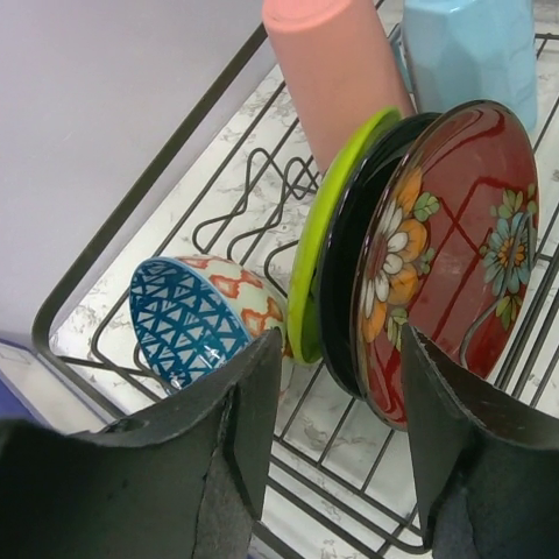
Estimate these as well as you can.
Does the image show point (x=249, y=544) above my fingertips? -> Nope.
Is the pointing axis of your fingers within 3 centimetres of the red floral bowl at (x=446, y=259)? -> Nope.
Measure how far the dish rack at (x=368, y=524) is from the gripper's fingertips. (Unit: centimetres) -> 16.4 centimetres.
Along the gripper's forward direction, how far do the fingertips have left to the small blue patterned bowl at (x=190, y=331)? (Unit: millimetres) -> 90 millimetres.
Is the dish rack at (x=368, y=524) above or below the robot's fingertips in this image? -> Below.
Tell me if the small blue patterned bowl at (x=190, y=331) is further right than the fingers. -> Nope.
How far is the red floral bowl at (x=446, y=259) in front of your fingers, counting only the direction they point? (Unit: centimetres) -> 6.9 centimetres.
